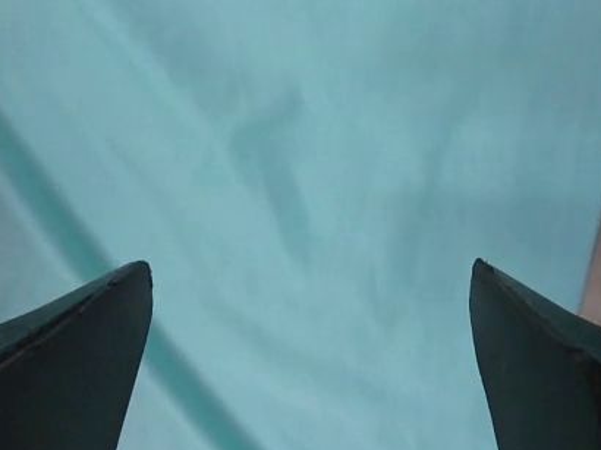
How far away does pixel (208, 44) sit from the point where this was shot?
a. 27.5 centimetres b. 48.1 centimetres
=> a.
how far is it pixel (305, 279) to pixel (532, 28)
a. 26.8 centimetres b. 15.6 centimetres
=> b.
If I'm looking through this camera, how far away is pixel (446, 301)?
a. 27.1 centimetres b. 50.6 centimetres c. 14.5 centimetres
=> a.
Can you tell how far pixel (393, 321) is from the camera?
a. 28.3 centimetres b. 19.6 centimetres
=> a.
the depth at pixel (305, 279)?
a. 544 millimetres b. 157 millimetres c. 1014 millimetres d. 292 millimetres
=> d.
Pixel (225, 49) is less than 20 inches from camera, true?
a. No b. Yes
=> b.
